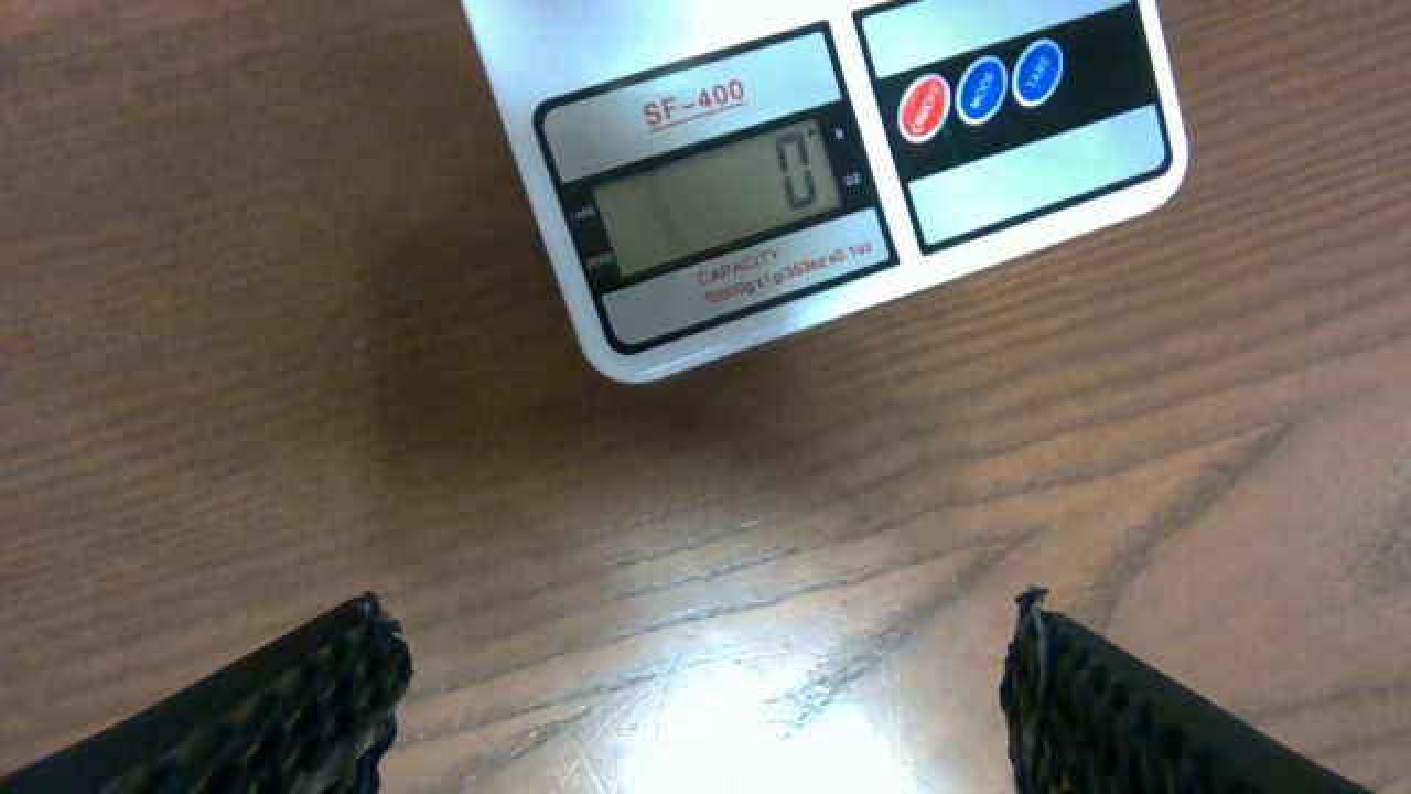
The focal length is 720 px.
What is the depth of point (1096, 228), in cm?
16.8
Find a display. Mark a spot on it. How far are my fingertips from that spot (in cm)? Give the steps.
Where the fingertips would meet: at (703, 651), depth: about 9.5 cm
Display: at (752, 186), depth: about 15.6 cm
Ahead = object depth - fingertip depth = 15.6 - 9.5 = 6.1 cm
Right of the fingertips: about 1.0 cm
Down from the fingertips: about -8.0 cm
Total distance = sqrt(ahead^2 + right^2 + down^2) = sqrt(6.1^2 + 1.0^2 + (-8.0)^2) = 10.1 cm
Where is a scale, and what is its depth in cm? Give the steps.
Pixel: (801, 155)
Edge pixels: (528, 190), (1173, 190)
Apparent size = 1173 - 528 = 645 px
Actual size: about 15.1 cm
Depth = focal length * actual size / apparent size = 720 * 15.1 / 645 = 16.9 cm
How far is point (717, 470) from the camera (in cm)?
17.0
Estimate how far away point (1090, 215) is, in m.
0.168
